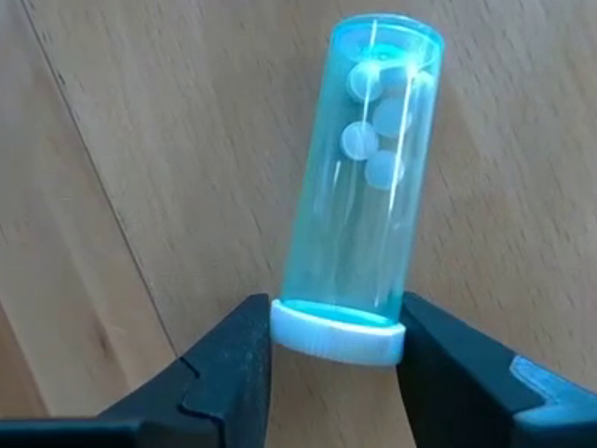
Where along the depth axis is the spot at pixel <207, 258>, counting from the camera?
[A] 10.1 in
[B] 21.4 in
[A] 10.1 in
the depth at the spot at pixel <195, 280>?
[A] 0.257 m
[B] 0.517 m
[A] 0.257 m
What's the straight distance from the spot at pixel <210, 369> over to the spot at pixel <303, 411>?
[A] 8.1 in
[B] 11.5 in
[A] 8.1 in
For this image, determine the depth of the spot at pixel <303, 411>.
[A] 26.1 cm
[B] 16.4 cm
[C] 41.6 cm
[A] 26.1 cm
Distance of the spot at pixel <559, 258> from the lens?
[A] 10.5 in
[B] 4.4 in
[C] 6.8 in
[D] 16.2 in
[A] 10.5 in
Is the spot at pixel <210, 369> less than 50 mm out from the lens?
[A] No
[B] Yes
[A] No
